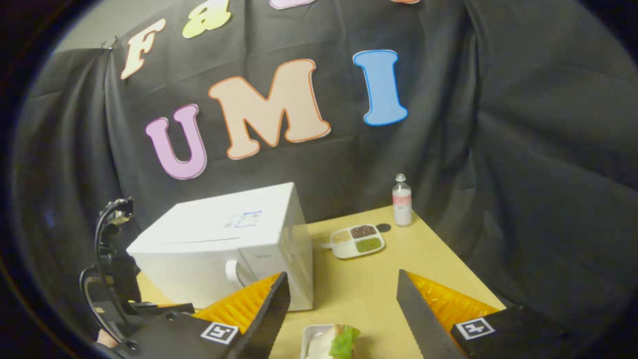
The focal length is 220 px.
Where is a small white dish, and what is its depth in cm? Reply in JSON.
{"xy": [355, 240], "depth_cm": 66.5}
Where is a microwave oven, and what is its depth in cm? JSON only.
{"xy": [225, 244], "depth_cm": 34.1}
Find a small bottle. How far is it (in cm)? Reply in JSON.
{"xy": [403, 200], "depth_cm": 66.4}
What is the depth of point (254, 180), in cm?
73.7
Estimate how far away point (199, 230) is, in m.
0.391
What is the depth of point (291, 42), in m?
0.556
